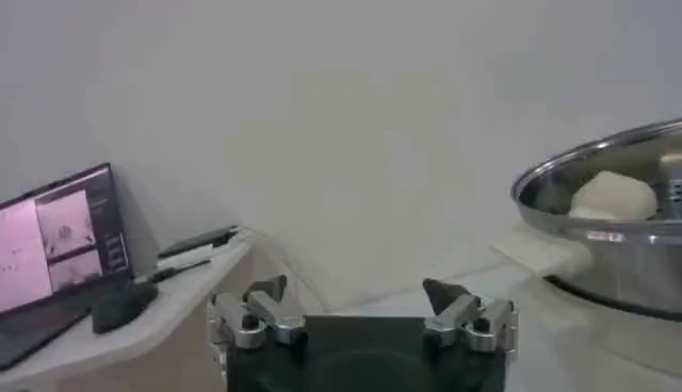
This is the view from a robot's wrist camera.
Between point <585, 68> and point <197, 158>, the one closer to the camera is point <585, 68>.
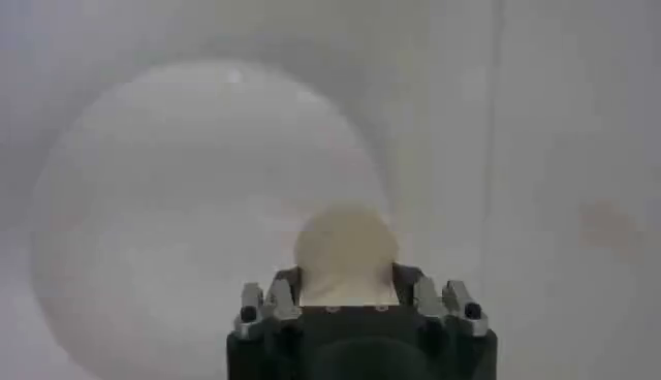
Between point <8, 233> and point <349, 43>, the one closer to the camera is point <8, 233>.
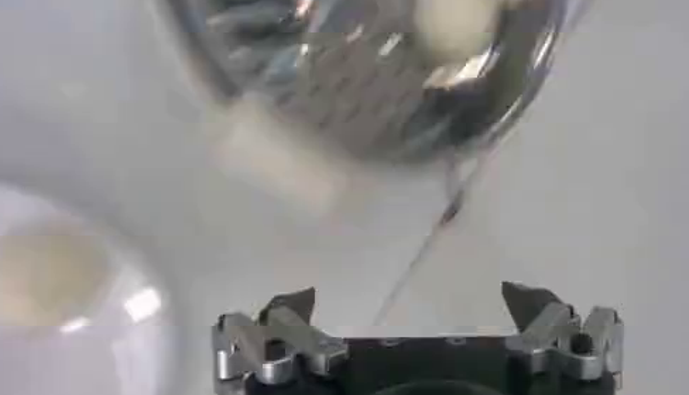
Between point <345, 267> and point <348, 394>, the one closer to the camera is point <348, 394>.
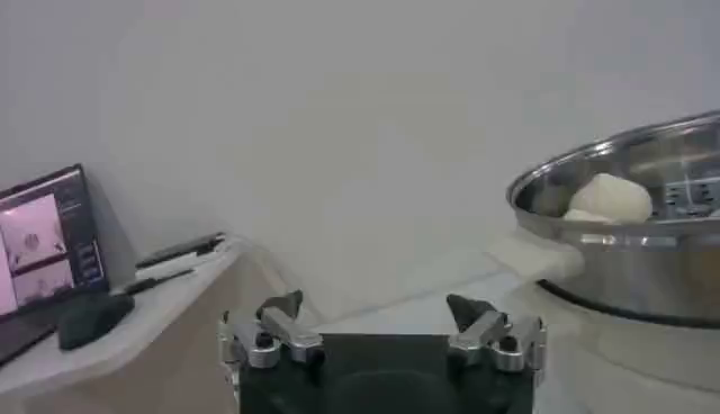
Between point <592, 385> and point <213, 135>, the one closer to the camera is point <592, 385>.
